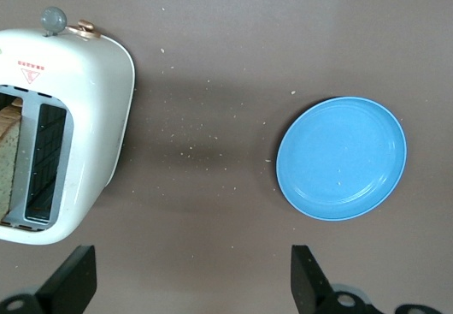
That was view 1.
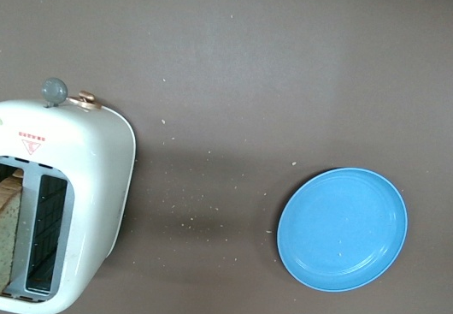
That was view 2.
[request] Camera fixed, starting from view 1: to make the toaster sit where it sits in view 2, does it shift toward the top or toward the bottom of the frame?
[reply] toward the bottom
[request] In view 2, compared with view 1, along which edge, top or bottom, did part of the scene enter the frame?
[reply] top
